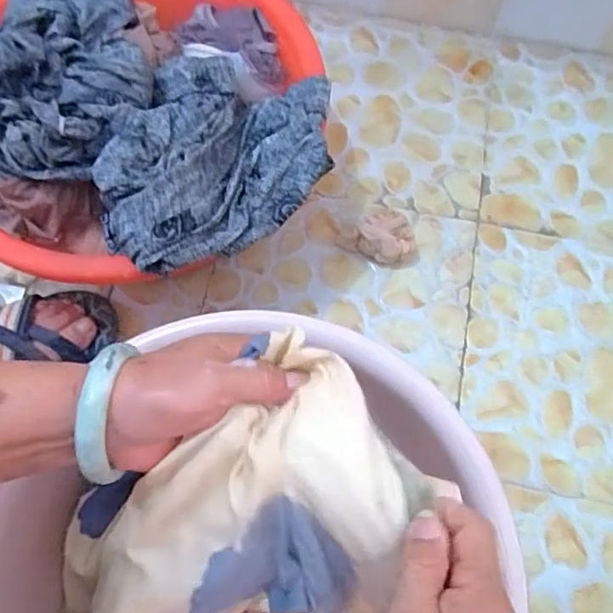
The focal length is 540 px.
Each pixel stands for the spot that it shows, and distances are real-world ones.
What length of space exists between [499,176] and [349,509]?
1.621ft

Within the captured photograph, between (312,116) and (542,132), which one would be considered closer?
(312,116)

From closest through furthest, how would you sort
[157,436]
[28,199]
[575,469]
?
[157,436] < [28,199] < [575,469]

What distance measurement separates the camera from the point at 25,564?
0.417 m

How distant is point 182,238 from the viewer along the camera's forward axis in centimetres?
43.8

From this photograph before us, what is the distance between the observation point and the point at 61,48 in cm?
48.0

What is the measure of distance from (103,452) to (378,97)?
1.879ft

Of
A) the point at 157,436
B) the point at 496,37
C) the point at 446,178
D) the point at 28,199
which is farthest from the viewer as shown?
the point at 496,37

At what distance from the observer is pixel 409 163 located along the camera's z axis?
2.192ft

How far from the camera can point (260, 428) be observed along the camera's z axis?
308 millimetres

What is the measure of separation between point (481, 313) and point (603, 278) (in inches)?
5.77

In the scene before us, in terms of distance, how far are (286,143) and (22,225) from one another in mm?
257

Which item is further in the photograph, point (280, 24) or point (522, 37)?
point (522, 37)

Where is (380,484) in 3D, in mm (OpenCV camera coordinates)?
(42, 99, 303)

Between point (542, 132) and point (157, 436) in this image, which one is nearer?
point (157, 436)

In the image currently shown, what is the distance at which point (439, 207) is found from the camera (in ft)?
2.130

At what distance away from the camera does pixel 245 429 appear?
0.306 metres

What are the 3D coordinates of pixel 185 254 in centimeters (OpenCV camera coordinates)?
(-9.8, -4.2, 44.7)

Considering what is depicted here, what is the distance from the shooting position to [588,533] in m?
0.520

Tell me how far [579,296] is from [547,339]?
0.219 feet

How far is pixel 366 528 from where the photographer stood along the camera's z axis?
0.984 feet

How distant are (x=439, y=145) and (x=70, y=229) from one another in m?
0.436

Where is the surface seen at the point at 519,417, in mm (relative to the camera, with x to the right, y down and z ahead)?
(224, 116, 562)
